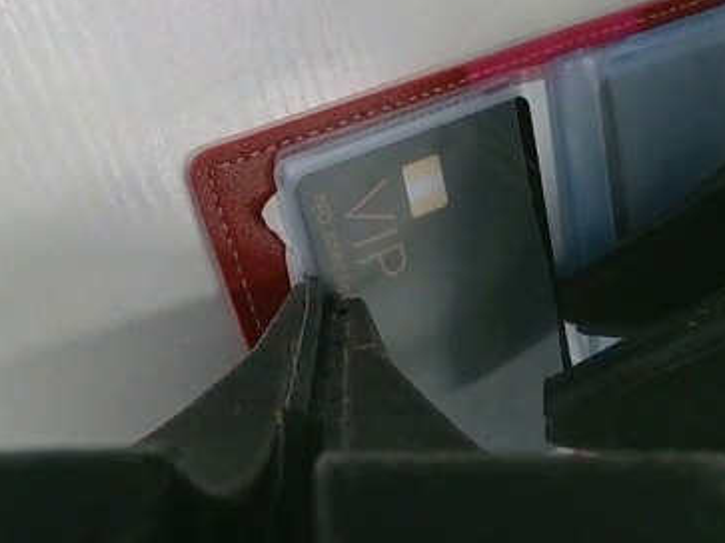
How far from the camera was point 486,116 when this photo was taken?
0.516 ft

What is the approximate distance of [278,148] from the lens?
14.4 cm

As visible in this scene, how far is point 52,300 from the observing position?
13.7 centimetres

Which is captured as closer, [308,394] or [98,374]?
[308,394]

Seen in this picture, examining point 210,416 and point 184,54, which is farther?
point 184,54

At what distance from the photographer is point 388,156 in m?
0.151

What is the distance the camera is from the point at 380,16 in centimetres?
14.5

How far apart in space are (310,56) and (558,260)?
7.1 centimetres

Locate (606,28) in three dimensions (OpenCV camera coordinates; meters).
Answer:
(0.053, -0.053, 0.166)

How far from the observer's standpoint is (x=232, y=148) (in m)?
0.140

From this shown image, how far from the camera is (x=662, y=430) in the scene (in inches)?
5.34

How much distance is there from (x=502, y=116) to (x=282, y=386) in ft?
0.278

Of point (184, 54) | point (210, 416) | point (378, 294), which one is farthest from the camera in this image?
point (378, 294)

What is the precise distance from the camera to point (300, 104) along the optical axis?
0.144 m

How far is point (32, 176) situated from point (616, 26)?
12.2cm

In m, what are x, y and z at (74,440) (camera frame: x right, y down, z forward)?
(-0.053, 0.031, 0.146)

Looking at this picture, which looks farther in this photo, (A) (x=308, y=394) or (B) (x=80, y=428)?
(B) (x=80, y=428)

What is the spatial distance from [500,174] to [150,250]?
7.1 centimetres

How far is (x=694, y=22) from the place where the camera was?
0.170m

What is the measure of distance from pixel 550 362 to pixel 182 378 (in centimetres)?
8.1

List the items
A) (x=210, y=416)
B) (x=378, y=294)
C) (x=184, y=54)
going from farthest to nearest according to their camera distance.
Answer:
1. (x=378, y=294)
2. (x=184, y=54)
3. (x=210, y=416)

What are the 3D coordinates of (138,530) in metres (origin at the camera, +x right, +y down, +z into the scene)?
(-0.011, 0.012, 0.039)

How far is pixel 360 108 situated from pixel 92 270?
57mm
